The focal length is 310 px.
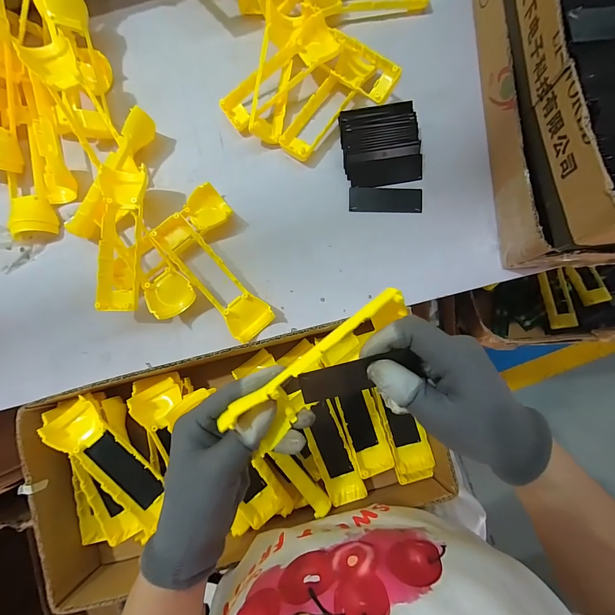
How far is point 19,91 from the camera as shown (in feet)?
1.232

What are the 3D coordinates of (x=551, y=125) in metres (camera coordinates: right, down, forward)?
(0.231, -0.172, 0.293)

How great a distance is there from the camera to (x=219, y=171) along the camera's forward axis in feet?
1.315

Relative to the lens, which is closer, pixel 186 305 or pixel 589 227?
pixel 589 227

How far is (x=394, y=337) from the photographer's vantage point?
20.5 cm

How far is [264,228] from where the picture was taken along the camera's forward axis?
15.32 inches

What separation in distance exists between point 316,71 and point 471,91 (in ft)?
0.678

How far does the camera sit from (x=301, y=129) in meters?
0.404

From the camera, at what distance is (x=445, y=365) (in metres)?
0.199

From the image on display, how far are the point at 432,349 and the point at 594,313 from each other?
0.593m

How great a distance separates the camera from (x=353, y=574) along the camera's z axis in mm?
211

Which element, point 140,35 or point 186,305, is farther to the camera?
point 140,35

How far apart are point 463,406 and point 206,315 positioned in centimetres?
29.2

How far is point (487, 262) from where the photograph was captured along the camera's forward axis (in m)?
0.393

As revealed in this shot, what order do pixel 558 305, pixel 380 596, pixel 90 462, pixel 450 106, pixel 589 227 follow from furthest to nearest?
pixel 558 305, pixel 450 106, pixel 90 462, pixel 589 227, pixel 380 596

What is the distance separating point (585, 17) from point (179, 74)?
17.49 inches

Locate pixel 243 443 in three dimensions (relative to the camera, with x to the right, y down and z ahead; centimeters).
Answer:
(-4.4, 9.4, 21.5)

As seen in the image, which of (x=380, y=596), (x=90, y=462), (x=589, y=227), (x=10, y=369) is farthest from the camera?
(x=10, y=369)

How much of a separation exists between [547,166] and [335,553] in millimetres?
396

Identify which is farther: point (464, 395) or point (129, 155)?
point (129, 155)

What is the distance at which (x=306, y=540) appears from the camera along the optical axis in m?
0.256

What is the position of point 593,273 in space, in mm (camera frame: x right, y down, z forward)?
(540, -64, 586)

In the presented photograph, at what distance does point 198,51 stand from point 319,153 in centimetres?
22.1
